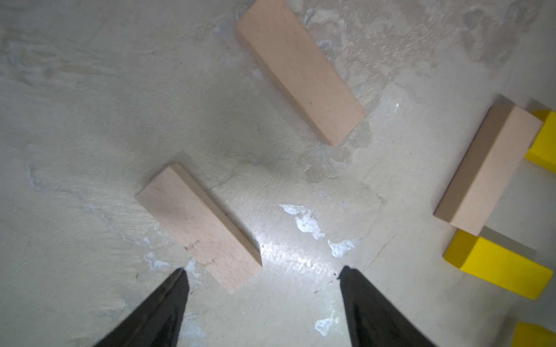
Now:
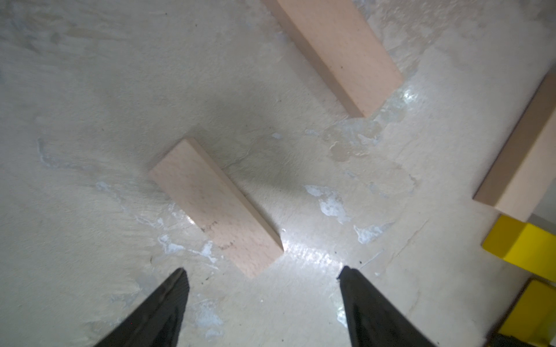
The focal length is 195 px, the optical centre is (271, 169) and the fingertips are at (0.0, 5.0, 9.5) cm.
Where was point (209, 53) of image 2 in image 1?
[193, 87]
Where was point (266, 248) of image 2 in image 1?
[245, 264]
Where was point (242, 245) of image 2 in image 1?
[223, 262]
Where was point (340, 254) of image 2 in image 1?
[316, 267]
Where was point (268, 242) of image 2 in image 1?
[247, 258]
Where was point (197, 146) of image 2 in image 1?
[181, 171]
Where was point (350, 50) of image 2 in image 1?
[317, 89]
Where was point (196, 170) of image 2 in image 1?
[179, 194]
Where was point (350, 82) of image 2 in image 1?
[318, 116]
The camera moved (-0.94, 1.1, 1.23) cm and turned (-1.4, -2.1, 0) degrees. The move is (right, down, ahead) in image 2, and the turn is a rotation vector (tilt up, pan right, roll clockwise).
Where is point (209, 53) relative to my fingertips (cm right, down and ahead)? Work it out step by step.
In image 1: (193, 87)
Lens distortion: small
Without the rotation = (193, 87) rotated by (1.4, 2.1, 0) degrees = (200, 83)
Parallax in y = 83 − 53 = 30 px
Pixels from centre = 83 − 169 = -86 px
Depth = (focal length × move down − pixels from centre × move ahead) ÷ parallax = (195 × 1.1 − (-86) × 1.23) ÷ 30 = (214.5 − (-105.78)) ÷ 30 = 320.28 ÷ 30 = 10.7 cm
Right of the camera ≈ -3.4 cm
Down from the camera ≈ -6.0 cm
From the fingertips = (right, down, depth) − fingertips = (-3.4, -6.0, 10.7) − (0.0, 5.0, 9.5) = (-3.4, -11.0, 1.2) cm
Would closing now pinch that exact spot? no
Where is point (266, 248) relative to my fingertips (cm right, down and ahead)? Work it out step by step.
In image 1: (245, 264)
Lens distortion: small
Without the rotation = (245, 264) rotated by (1.4, 2.1, 0) degrees = (252, 258)
Parallax in x = 252 − 266 = -14 px
Pixels from centre = 252 − 271 = -19 px
Depth = (focal length × move right − pixels from centre × move ahead) ÷ parallax = (195 × (-0.94) − (-19) × 1.23) ÷ (-14) = (-183.3 − (-23.37)) ÷ (-14) = -159.93 ÷ (-14) = 11.4 cm
Right of the camera ≈ -0.3 cm
Down from the camera ≈ 4.3 cm
From the fingertips = (right, down, depth) − fingertips = (-0.3, 4.3, 11.4) − (0.0, 5.0, 9.5) = (-0.3, -0.7, 1.9) cm
Would closing now pinch that exact spot? no
